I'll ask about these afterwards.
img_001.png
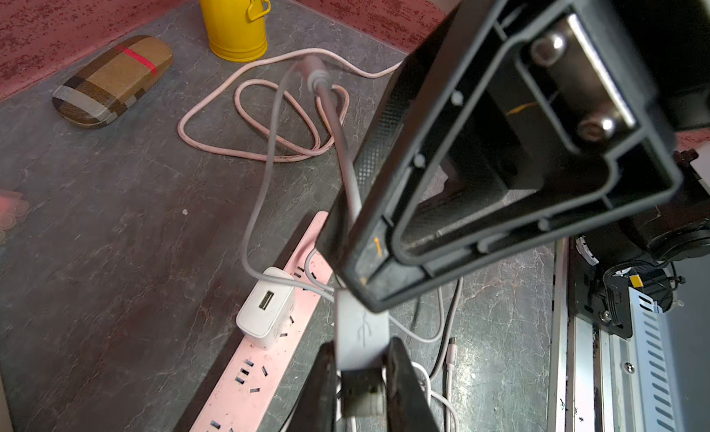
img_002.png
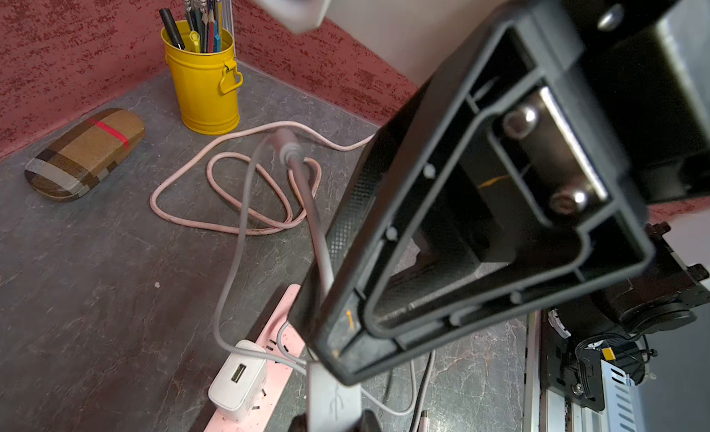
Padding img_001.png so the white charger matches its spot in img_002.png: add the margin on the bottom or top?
top
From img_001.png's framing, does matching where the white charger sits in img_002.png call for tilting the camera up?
yes
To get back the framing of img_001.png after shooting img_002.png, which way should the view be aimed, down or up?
down
